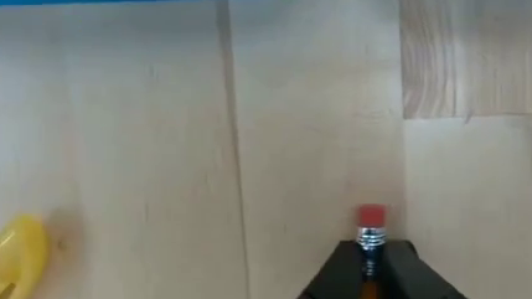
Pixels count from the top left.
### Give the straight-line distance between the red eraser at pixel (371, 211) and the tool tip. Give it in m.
Approximately 0.022 m.

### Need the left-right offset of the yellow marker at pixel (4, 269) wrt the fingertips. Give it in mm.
Left by 80 mm.

